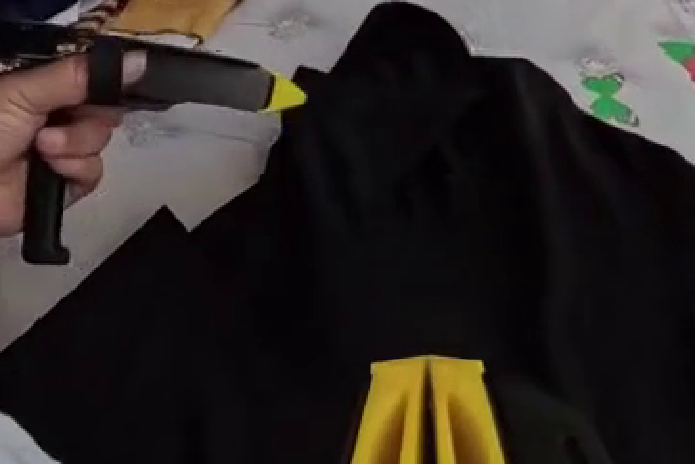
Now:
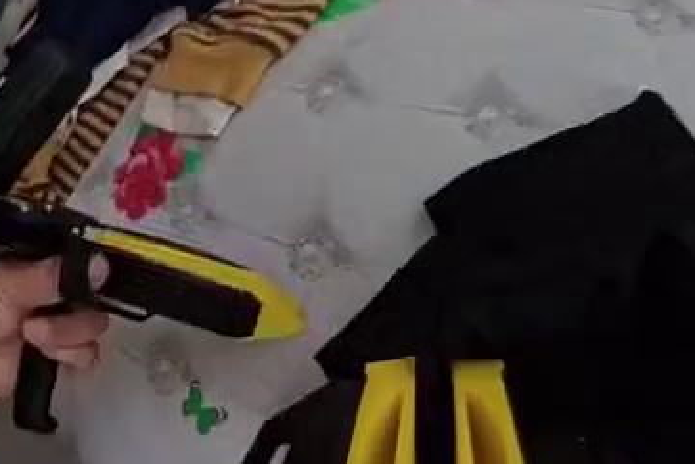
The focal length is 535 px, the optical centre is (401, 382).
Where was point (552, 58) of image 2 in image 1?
[482, 0]
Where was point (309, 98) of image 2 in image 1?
[270, 29]
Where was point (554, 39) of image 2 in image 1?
out of view
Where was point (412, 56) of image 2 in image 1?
out of view
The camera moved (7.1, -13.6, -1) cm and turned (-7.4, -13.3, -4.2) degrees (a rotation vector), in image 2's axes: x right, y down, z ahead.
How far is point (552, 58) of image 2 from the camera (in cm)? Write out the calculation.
In image 1: (482, 0)
Lens distortion: too large to triangulate
Estimated depth ≈ 32.2 cm
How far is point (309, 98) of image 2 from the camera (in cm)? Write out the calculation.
In image 1: (270, 29)
Lens distortion: too large to triangulate
Estimated depth ≈ 37.6 cm
